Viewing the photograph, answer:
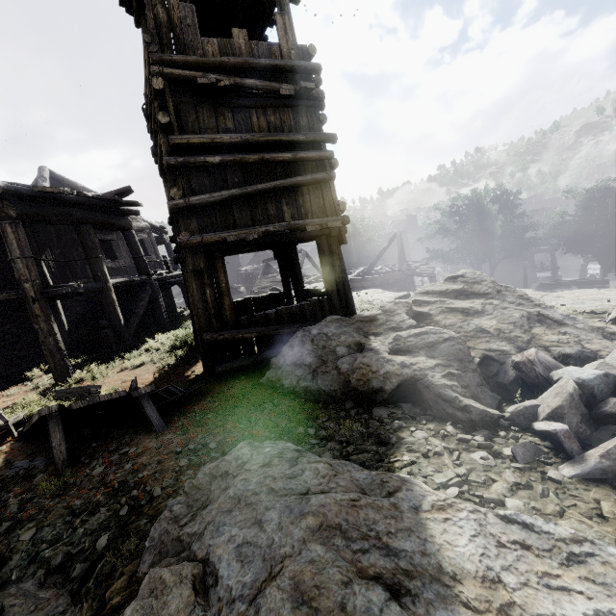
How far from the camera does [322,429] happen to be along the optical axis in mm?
3969

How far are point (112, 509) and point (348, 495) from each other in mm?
2923

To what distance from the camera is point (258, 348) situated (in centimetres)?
691

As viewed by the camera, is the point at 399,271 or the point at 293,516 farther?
the point at 399,271

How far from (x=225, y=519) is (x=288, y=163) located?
22.1ft

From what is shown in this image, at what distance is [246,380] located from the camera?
612cm

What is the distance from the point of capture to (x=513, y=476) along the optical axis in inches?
110

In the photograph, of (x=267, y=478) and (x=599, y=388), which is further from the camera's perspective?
(x=599, y=388)

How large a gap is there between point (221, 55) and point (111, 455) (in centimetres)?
752

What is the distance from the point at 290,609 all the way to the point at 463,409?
2.94 meters

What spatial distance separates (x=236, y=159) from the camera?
247 inches

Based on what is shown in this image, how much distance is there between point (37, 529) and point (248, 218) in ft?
18.5

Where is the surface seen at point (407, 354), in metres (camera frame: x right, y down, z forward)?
(1.52, 0.71, 4.70)

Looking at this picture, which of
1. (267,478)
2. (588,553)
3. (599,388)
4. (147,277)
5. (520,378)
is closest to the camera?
(588,553)

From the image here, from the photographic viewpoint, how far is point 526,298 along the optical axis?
17.3 feet

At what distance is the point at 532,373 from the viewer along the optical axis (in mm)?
3777

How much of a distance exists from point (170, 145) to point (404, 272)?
2121cm

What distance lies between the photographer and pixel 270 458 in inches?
99.0

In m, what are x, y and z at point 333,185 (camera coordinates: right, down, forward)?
(0.60, -2.88, 7.24)

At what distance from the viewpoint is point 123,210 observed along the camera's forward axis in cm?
1138

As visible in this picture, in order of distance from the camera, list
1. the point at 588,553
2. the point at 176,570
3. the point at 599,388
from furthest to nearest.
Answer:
the point at 599,388 > the point at 176,570 > the point at 588,553

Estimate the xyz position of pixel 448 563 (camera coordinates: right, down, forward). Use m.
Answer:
(0.68, 1.24, 1.50)

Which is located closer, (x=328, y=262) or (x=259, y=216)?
(x=259, y=216)
